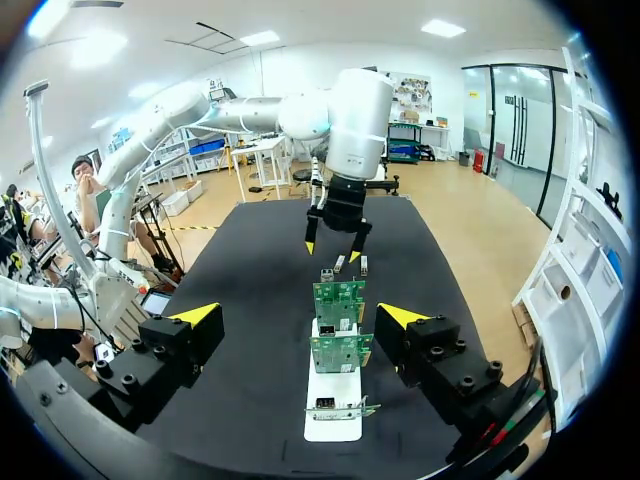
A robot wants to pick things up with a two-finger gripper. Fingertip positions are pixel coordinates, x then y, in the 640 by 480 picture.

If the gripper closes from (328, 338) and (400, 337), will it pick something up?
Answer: No

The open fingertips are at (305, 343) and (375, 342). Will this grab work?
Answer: Yes

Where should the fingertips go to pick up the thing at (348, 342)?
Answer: [[305, 346], [374, 340]]

